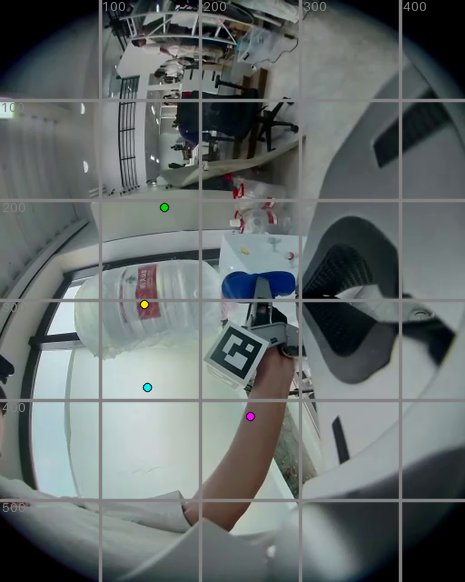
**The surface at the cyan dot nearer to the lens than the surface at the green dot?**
yes

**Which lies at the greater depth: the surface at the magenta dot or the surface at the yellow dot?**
the surface at the yellow dot

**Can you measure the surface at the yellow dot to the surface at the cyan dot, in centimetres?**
about 71.5 cm

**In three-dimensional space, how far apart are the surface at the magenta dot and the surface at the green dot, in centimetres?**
about 152.8 cm

